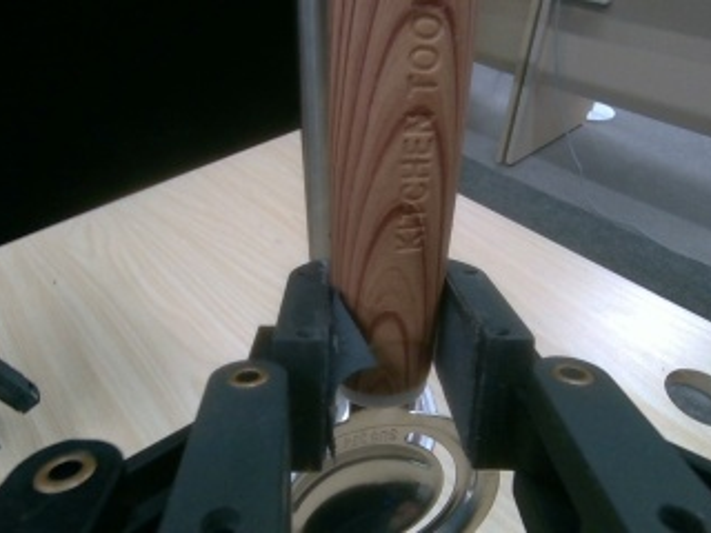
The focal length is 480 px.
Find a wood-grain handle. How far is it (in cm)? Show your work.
Pixel: (401, 189)
Endpoints: (332, 197), (454, 199)
Size in pixels = √((454 - 332)² + (199 - 197)²) = 122 px
Real size ≈ 2.2 cm
Depth = focal length × real size / size in pixels = 480 × 2.2 / 122 = 8.7 cm
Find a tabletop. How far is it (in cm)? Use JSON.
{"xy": [703, 396], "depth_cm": 35.2}
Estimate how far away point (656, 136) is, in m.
2.043
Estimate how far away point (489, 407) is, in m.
0.079
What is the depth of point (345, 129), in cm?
8.2
